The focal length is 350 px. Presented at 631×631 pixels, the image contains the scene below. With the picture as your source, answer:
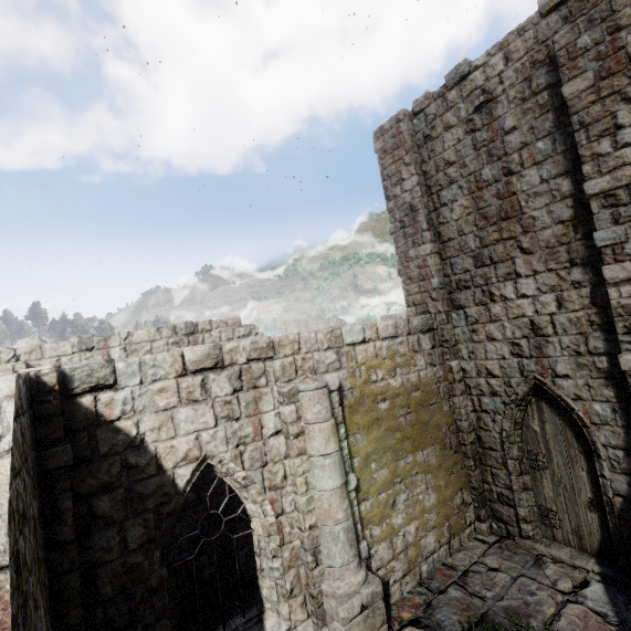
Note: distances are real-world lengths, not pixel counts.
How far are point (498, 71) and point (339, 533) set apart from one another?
34.6 feet

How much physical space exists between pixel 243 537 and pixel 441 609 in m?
5.29

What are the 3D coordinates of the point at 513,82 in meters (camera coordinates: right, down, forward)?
(4.49, -5.30, 7.87)

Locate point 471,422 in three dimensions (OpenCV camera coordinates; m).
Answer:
(4.28, 2.93, 9.80)

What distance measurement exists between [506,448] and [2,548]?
9.73 meters

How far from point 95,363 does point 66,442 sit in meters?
1.11

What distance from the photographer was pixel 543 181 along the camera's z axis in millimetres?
7650

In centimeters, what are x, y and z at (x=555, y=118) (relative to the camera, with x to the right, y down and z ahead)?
(505, -415, 733)

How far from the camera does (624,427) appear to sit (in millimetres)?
7026

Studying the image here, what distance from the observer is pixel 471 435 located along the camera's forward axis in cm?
974

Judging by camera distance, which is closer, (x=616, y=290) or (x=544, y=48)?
(x=616, y=290)

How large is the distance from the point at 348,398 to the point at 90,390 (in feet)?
15.9

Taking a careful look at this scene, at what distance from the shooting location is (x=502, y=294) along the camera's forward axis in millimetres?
8715

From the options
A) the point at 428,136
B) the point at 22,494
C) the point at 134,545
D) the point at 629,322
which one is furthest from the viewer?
the point at 428,136

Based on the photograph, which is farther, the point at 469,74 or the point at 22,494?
the point at 469,74

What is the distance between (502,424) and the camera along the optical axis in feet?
29.7

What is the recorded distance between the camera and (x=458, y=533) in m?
9.21

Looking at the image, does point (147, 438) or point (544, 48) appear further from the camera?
point (544, 48)

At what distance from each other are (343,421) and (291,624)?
3.57m

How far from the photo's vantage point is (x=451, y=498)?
9.25 m

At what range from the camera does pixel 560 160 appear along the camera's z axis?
734 centimetres

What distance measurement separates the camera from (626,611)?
263 inches

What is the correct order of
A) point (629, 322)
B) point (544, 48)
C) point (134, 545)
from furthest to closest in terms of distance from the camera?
1. point (544, 48)
2. point (629, 322)
3. point (134, 545)
